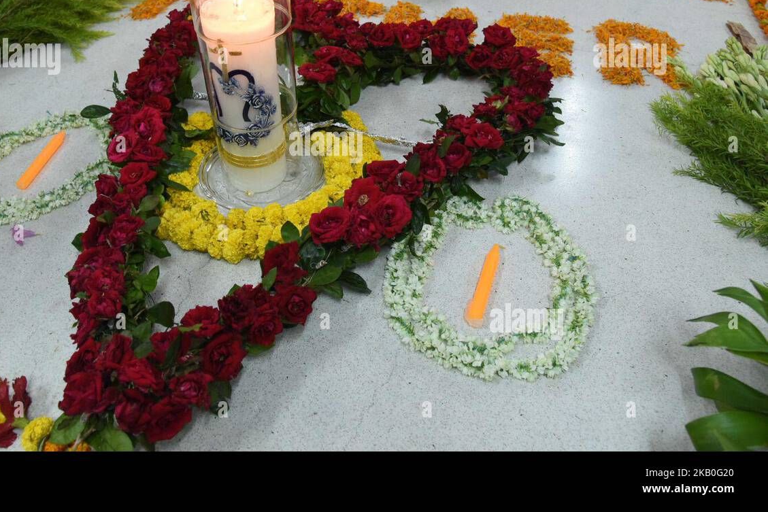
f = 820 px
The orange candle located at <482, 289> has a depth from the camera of 97 cm.
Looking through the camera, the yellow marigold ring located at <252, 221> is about 104 cm away.
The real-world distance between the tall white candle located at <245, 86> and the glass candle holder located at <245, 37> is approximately 6 cm.
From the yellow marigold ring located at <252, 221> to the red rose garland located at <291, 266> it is 13 cm.
